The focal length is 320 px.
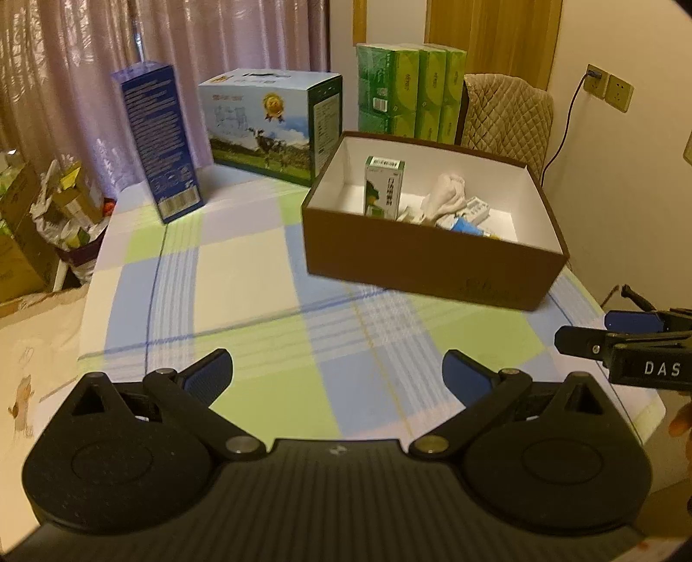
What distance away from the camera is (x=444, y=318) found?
1.344ft

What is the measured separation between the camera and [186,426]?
63mm

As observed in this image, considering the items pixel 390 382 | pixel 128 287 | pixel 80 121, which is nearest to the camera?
pixel 390 382

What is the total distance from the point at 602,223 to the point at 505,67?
55.3 centimetres

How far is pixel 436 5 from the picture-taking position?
0.535m

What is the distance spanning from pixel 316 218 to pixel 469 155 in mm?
317

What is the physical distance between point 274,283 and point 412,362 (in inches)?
8.52

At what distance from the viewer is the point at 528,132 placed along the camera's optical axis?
2.644ft

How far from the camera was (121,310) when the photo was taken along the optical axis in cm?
40.7

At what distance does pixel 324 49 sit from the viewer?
121.0 centimetres

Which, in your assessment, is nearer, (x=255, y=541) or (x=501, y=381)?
(x=255, y=541)

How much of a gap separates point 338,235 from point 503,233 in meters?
0.326

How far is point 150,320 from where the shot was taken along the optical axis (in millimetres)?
400

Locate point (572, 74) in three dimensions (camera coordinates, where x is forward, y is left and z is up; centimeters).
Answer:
(65.1, -72.7, 62.1)

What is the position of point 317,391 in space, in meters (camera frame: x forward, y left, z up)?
(0.343, 0.023, -0.130)

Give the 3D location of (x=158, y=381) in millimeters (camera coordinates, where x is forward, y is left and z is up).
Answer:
(81, 53, -32)

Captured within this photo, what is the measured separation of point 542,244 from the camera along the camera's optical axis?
0.408 meters

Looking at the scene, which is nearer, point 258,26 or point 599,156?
point 599,156

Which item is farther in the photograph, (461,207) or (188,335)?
(461,207)

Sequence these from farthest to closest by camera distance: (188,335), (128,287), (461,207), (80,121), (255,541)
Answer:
(80,121)
(461,207)
(128,287)
(188,335)
(255,541)

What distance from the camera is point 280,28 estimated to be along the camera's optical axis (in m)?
1.097

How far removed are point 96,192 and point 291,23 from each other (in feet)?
3.441

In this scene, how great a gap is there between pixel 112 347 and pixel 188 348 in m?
0.125
